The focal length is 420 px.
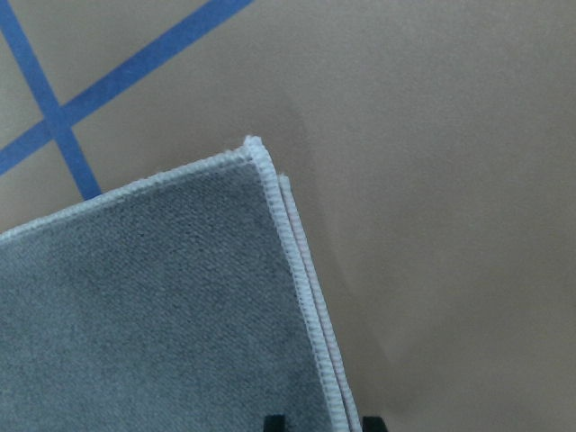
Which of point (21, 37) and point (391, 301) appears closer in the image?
point (391, 301)

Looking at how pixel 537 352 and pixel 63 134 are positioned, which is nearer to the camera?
pixel 537 352

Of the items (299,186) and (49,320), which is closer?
(299,186)

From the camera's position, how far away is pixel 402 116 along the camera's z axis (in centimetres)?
14.8

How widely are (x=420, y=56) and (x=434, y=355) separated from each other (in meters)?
0.108

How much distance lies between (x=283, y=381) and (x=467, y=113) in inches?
4.65

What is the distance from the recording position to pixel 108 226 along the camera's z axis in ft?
0.569

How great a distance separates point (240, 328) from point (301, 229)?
4.6 centimetres

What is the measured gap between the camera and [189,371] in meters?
0.169

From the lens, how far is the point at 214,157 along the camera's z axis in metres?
0.159

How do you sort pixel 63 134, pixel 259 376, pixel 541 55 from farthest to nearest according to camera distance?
pixel 63 134 → pixel 259 376 → pixel 541 55

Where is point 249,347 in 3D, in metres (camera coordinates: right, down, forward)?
(-0.015, 0.052, 0.161)

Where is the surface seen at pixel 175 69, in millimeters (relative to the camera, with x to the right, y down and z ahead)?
(-46, -59, 168)

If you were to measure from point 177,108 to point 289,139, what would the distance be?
49mm

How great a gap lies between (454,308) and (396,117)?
2.84 inches

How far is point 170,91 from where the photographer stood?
0.170m

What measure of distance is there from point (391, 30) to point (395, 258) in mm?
82

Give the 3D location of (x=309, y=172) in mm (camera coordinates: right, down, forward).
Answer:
(8, -16, 159)

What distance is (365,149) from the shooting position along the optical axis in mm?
153

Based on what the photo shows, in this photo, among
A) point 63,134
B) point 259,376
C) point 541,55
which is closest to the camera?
point 541,55

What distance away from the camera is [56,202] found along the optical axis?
18.9 cm

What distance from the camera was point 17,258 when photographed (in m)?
0.188

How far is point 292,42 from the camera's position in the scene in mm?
156
